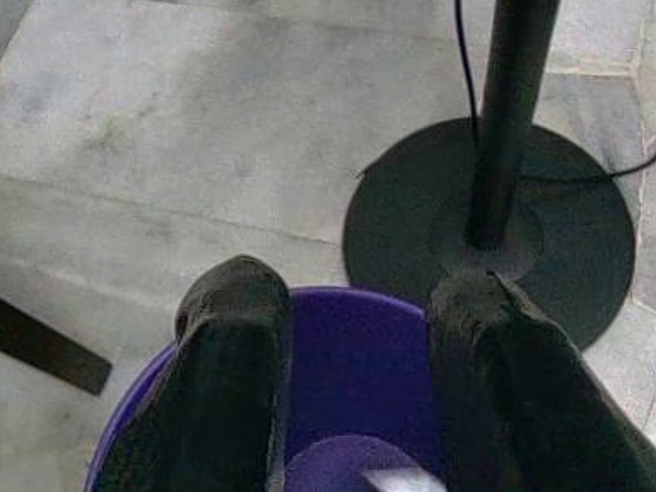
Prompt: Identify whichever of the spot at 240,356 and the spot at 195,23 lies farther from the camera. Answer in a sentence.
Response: Depth comparison of the spot at 240,356 and the spot at 195,23: the farther is the spot at 195,23.

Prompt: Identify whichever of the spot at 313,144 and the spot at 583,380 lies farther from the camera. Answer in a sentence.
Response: Depth comparison of the spot at 313,144 and the spot at 583,380: the farther is the spot at 313,144.

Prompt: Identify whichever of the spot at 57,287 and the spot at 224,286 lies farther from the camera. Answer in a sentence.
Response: Depth comparison of the spot at 57,287 and the spot at 224,286: the farther is the spot at 57,287.

